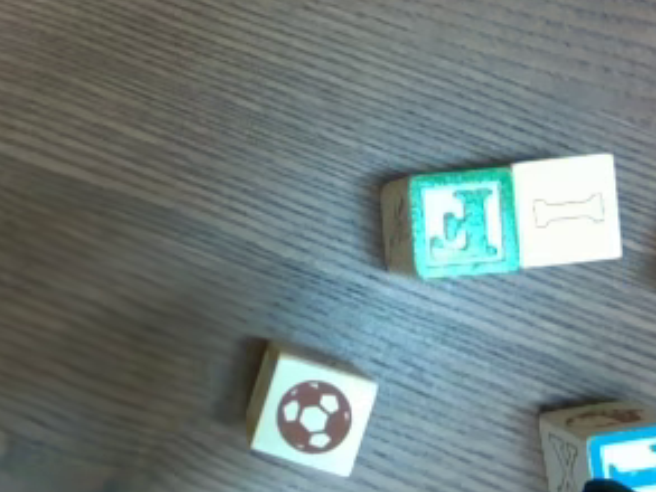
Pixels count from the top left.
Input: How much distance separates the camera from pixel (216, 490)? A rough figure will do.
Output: 239 mm
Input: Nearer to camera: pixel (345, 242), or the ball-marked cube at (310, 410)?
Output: the ball-marked cube at (310, 410)
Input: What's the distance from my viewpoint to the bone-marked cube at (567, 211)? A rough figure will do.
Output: 227 mm
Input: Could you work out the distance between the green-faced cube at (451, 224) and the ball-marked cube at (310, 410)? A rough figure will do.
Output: 67 mm
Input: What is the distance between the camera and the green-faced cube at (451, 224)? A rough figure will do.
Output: 221 mm
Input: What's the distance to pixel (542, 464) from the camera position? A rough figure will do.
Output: 260 mm
